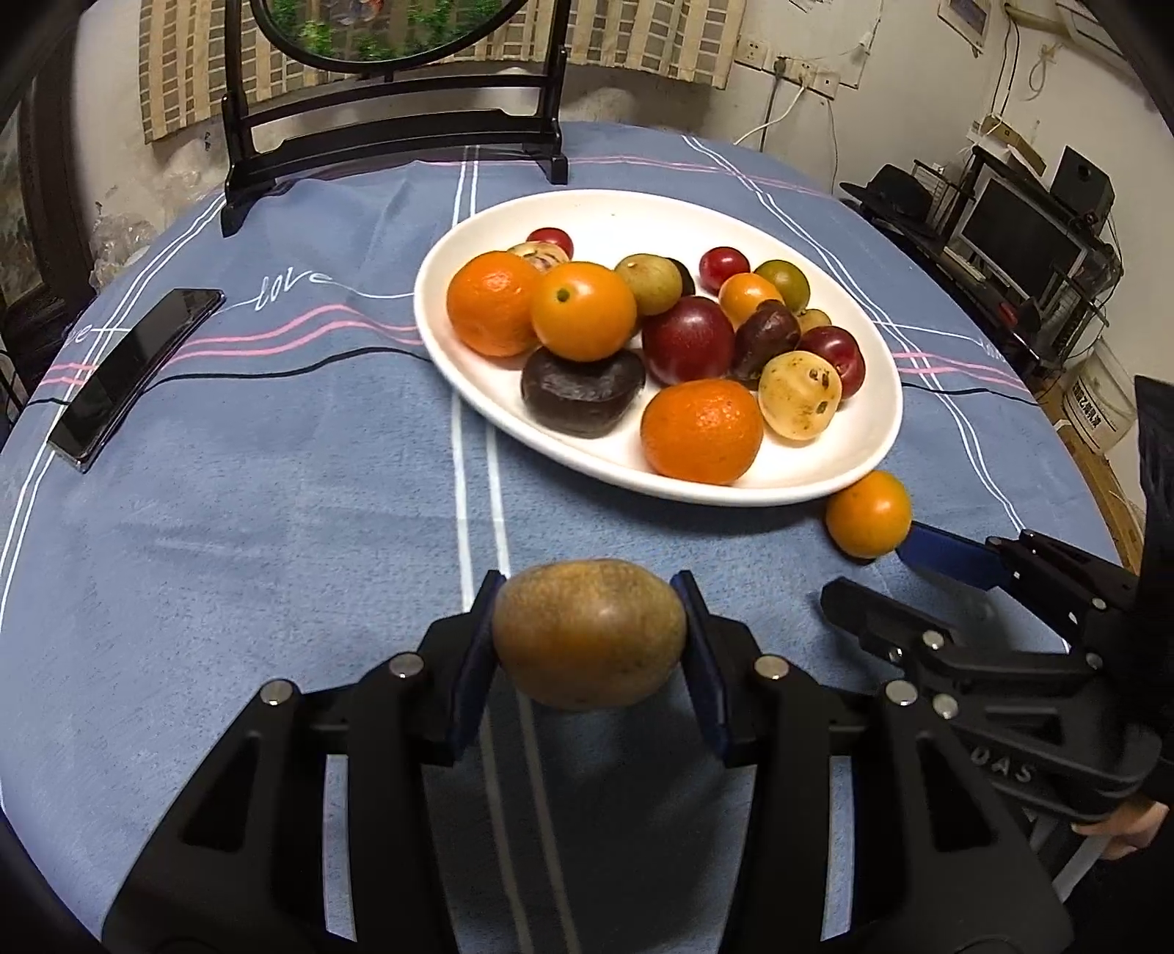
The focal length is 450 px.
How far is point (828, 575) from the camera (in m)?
0.16
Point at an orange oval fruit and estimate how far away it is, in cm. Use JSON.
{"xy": [698, 428], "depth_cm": 14.3}
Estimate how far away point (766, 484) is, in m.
0.17
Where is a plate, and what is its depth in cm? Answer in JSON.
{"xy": [609, 227], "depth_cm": 28.1}
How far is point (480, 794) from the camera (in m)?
0.10
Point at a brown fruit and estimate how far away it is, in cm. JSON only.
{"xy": [585, 634], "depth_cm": 8.6}
